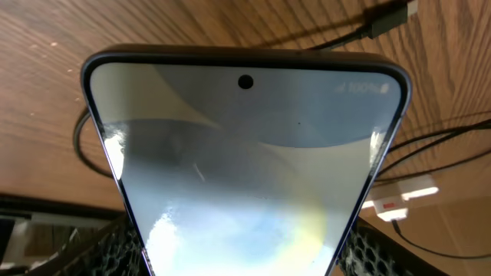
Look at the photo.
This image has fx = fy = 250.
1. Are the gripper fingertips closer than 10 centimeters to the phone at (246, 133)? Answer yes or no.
Yes.
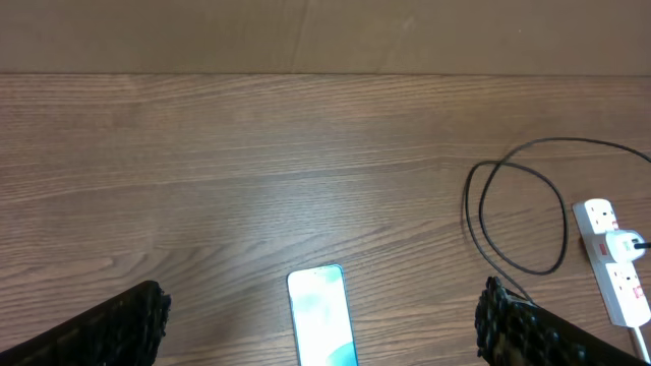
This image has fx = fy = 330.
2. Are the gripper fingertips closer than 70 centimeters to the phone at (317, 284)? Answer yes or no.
Yes.
